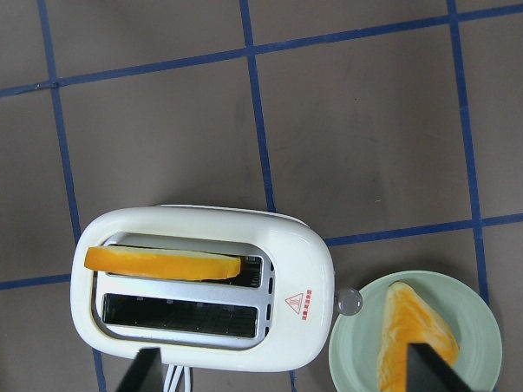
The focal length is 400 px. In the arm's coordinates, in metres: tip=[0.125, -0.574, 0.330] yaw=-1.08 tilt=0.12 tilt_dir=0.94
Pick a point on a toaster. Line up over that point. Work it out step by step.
Toaster: at (206, 294)
Spot straight below the gripper: (278, 278)
Error right in the picture ~ -0.059 m
Error up in the picture ~ -0.013 m
Picture right, in the arm's axes = (cos(yaw), sin(yaw)) = (cos(-1.08), sin(-1.08)) = (0.471, -0.882)
Picture up, in the arm's axes = (-sin(yaw), cos(yaw)) = (0.882, 0.471)
Move = error right * picture right + error up * picture up = -0.059 * (0.471, -0.882) + (-0.013) * (0.882, 0.471) = (-0.039, 0.046) m
Target = tip + move = (0.125, -0.574) + (-0.039, 0.046) = (0.086, -0.528) m
Length of the move = sqrt((-0.039)**2 + 0.046**2) = 0.060 m
Lined up before the move (within 0.02 m)? 0.060 >= 0.02, so no
